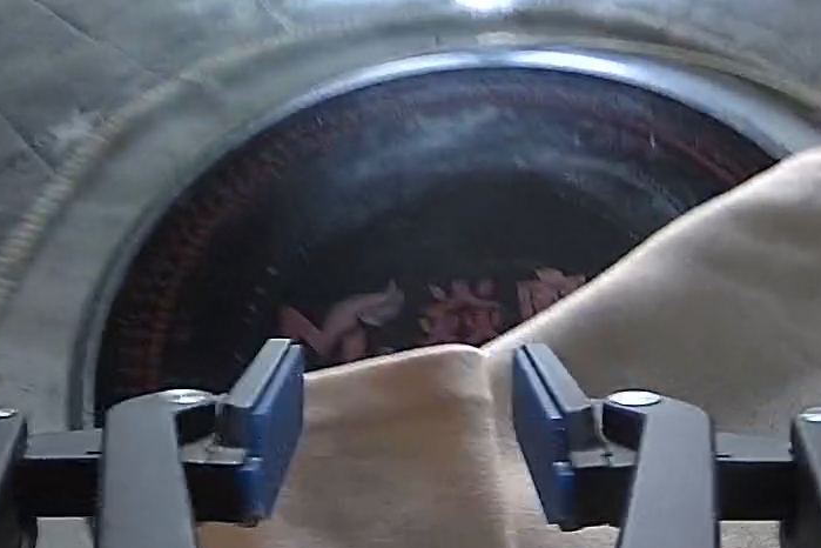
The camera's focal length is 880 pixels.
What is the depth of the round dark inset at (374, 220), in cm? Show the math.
True span ≈ 21.6 cm
Edges: (128, 265), (770, 149)
Apparent span = √((770 − 128)² + (265 − 149)²) = 652 px
Depth = focal length × true span / apparent span = 880 × 21.6 / 652 = 29.2 cm
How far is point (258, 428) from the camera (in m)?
0.102
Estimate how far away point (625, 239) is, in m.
0.258
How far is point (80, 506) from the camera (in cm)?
9.0
